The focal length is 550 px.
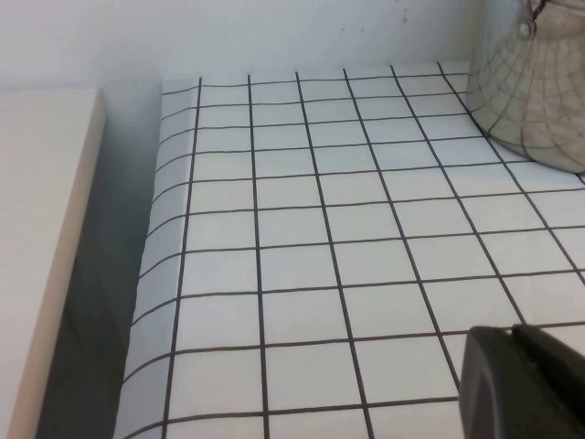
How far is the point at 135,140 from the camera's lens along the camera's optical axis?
24.85 inches

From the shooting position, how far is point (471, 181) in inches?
16.86

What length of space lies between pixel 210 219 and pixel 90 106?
0.237m

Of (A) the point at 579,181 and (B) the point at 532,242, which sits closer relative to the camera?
(B) the point at 532,242

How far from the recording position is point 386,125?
49.8 centimetres

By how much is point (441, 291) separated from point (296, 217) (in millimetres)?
117

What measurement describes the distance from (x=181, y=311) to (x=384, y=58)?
0.380 metres

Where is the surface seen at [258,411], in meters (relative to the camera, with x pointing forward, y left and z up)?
(0.281, 0.016, -0.093)

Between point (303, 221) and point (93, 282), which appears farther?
point (93, 282)

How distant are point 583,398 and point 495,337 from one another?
2.2 cm

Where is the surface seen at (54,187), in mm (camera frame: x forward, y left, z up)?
(449, 189, 32)

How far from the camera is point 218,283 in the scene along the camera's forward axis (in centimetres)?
35.1

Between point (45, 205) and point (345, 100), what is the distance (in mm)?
288

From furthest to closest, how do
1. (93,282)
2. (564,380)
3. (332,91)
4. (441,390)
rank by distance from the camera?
1. (93,282)
2. (332,91)
3. (441,390)
4. (564,380)

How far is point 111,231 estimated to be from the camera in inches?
28.01

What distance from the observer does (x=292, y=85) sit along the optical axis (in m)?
0.567

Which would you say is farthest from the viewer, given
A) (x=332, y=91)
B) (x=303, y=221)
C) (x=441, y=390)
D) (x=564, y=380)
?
(x=332, y=91)

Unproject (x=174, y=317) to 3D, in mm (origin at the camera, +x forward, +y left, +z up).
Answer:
(332, 69, -54)

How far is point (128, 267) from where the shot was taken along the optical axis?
75.5cm

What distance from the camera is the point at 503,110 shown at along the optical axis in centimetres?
45.5

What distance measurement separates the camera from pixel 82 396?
2.335 ft

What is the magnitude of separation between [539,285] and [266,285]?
16.8 cm

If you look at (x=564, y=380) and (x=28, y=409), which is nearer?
(x=564, y=380)
